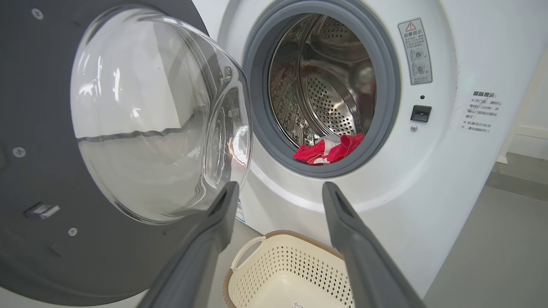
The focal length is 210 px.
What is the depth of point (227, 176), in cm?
36.0
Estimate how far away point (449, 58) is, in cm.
24.6
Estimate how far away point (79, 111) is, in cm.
18.0
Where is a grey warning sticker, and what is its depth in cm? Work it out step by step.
Location: (414, 51)
Edges: (409, 21), (423, 83)
Span in the image = √((423 − 409)² + (83 − 21)²) = 64 px
Physical span ≈ 8.3 cm
Depth = focal length × physical span / span in the image = 210 × 8.3 / 64 = 27.2 cm
